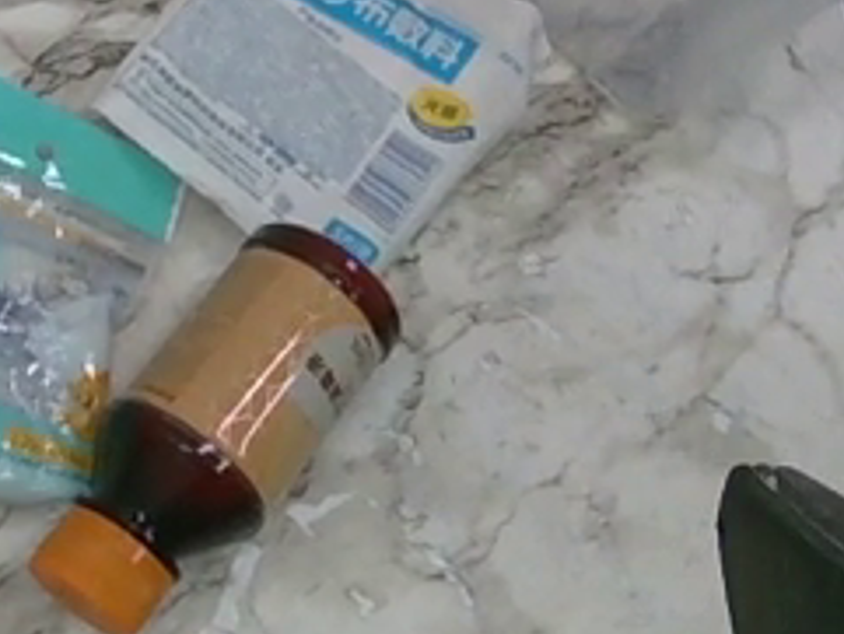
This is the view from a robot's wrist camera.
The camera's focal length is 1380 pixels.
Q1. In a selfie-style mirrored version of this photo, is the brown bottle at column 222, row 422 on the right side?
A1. yes

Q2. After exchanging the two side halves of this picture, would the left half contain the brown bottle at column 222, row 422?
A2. no

